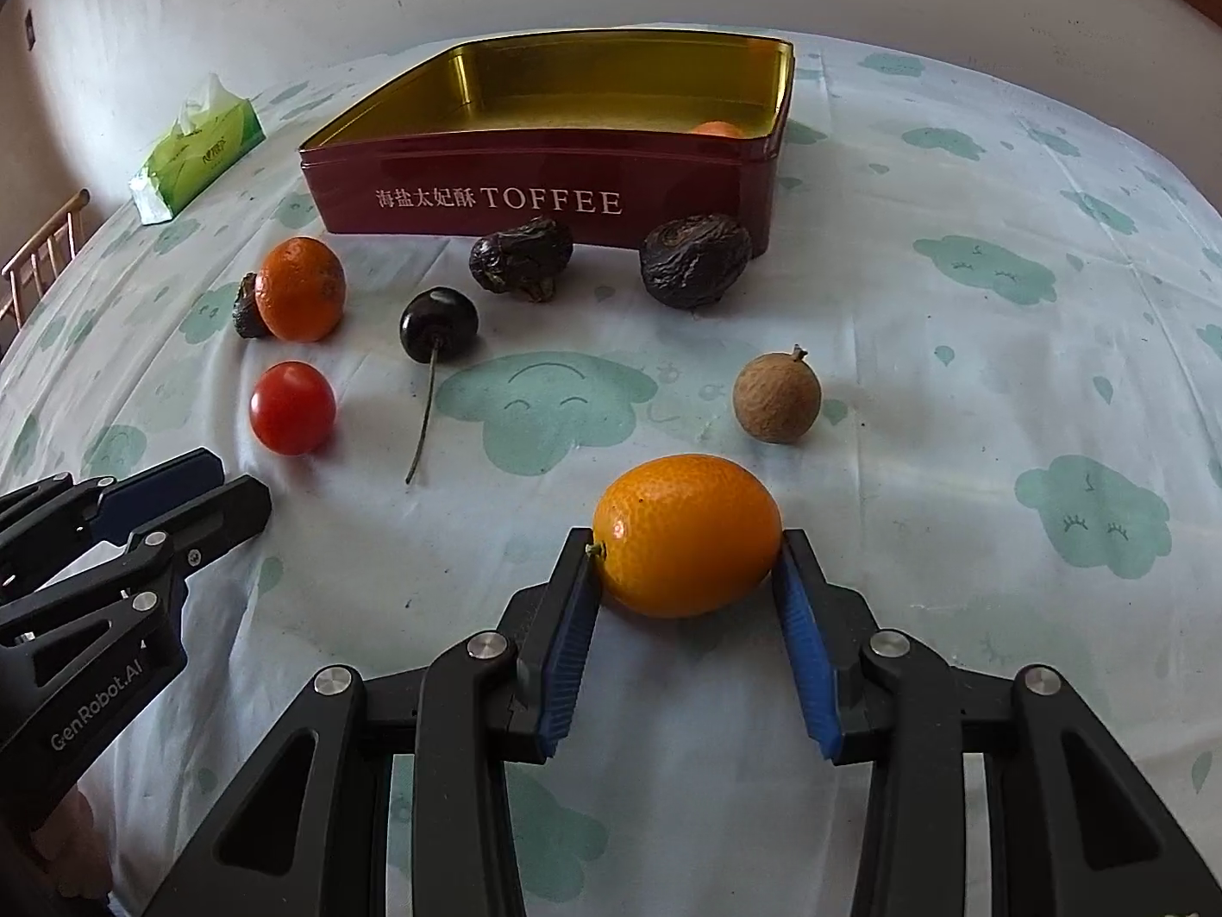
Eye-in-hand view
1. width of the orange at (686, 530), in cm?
About 3.9 centimeters across.
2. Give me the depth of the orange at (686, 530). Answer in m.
I'd say 0.102 meters.
